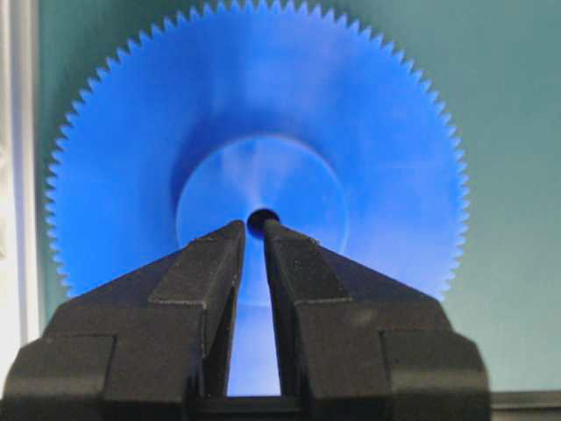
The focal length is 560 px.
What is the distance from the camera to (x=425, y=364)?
7.6cm

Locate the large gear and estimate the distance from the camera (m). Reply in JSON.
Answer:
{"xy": [262, 114], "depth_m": 0.203}

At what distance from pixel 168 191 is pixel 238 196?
0.03 meters

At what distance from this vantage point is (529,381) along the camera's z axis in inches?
9.78

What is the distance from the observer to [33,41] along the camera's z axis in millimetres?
200

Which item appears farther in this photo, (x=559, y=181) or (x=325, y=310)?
(x=559, y=181)

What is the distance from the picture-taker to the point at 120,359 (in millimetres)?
83

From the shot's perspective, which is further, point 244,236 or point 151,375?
point 244,236

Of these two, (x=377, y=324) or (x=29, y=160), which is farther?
(x=29, y=160)

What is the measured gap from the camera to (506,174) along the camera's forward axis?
227 mm

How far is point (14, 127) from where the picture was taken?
18.6 centimetres

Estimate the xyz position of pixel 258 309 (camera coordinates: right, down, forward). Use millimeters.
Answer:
(-5, 39, 214)

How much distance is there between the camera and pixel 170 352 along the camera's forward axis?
85 millimetres

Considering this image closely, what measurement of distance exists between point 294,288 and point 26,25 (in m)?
0.15

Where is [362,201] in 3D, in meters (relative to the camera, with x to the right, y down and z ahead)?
(0.035, -0.002, 0.212)

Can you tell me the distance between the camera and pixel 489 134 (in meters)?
0.22

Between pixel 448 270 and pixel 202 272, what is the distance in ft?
0.44
